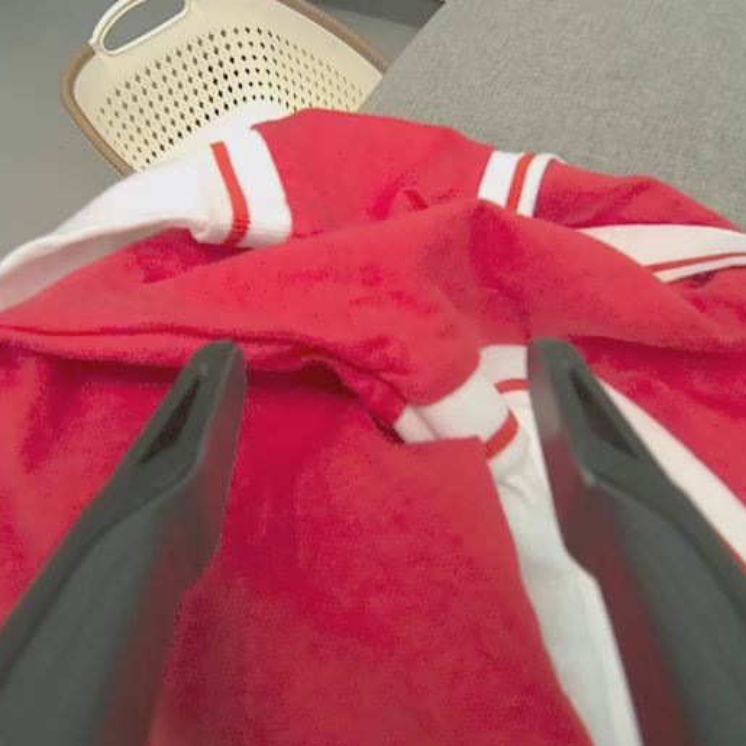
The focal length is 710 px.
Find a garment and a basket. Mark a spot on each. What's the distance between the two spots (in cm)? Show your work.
Garment: pixel (396, 667), depth ≈ 9.8 cm
Basket: pixel (248, 58), depth ≈ 75.4 cm
Offset across the image ≈ 35.5 cm
Depth offset = 75.4 - 9.8 = 65.6 cm
Distance = sqrt(offset across the image^2 + depth offset^2) = sqrt(35.5^2 + 65.6^2) = 74.6 cm
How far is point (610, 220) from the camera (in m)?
0.209
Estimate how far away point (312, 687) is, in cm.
9.7
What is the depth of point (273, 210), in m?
0.148
